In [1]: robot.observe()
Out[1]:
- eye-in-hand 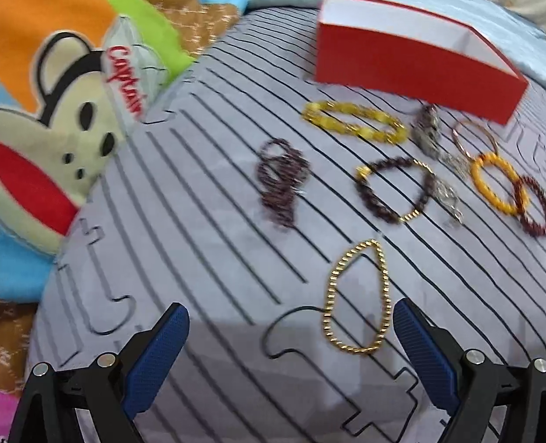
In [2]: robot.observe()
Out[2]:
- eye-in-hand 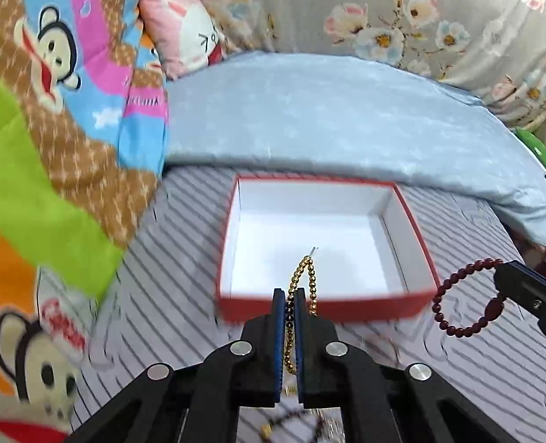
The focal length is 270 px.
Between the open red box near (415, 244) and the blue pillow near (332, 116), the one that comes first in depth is the open red box.
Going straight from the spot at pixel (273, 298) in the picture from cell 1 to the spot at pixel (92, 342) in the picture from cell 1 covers 11.9 centimeters.
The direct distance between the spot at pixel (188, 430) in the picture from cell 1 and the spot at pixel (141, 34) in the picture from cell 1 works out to 32.9 centimeters.
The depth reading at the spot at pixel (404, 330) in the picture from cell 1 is 9.6 centimeters.
